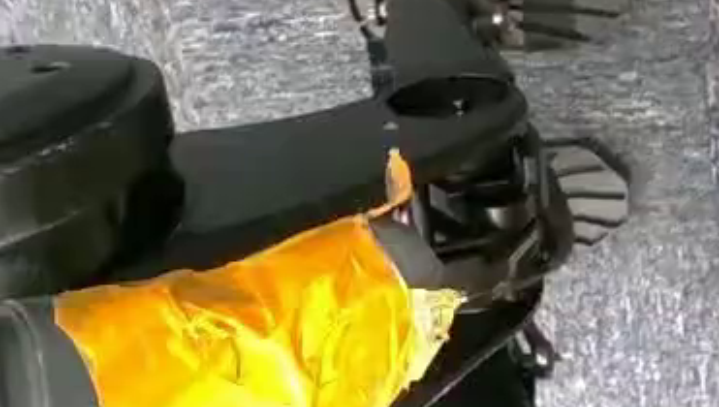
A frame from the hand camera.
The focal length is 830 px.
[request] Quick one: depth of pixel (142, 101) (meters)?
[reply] about 0.212 meters
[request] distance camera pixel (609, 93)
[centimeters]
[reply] about 65.3 centimeters
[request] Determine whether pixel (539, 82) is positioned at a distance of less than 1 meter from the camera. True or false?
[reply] true
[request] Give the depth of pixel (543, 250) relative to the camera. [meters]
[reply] about 0.296 meters
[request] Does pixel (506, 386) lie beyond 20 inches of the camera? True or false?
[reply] false
